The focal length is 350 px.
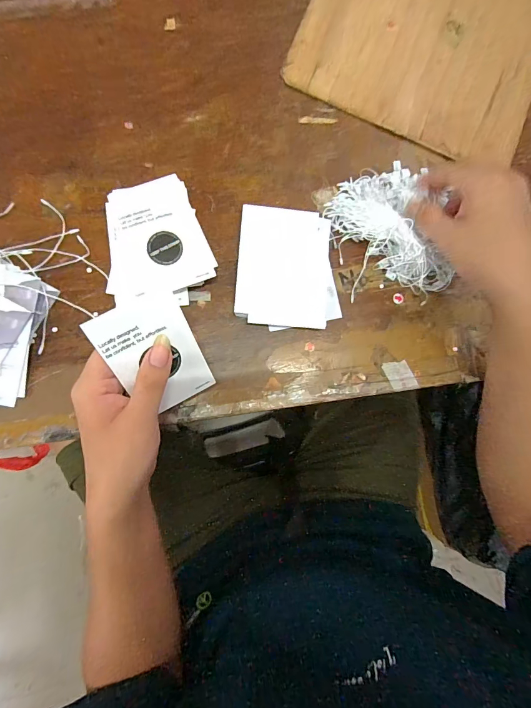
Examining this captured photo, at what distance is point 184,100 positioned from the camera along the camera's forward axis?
341 mm

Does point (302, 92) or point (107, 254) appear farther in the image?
point (302, 92)

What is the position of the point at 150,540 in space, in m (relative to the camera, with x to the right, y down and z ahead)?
(-0.101, 0.163, 0.301)

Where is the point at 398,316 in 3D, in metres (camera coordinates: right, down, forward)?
(0.127, -0.035, 0.345)

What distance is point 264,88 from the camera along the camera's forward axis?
13.91 inches

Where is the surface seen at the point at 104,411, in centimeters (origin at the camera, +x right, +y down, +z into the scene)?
(-10.9, 3.9, 23.5)

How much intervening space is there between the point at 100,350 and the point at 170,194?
161 millimetres

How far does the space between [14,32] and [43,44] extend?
0.029 metres

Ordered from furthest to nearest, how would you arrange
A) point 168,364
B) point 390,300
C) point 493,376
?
1. point 390,300
2. point 493,376
3. point 168,364

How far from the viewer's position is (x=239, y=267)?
12.52 inches

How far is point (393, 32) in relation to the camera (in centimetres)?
36.9

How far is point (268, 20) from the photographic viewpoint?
36.0 cm

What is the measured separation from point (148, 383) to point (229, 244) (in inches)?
6.27

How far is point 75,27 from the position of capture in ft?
1.099

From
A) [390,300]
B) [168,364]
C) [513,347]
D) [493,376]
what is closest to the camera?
[168,364]

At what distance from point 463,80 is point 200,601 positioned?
617mm

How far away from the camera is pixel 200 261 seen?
305 mm

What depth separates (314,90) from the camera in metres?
0.359

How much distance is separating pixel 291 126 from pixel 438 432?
693 millimetres

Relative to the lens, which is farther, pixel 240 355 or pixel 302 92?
pixel 302 92

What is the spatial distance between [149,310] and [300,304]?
0.142m

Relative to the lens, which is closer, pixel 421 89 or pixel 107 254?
pixel 107 254

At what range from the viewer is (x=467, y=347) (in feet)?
1.144
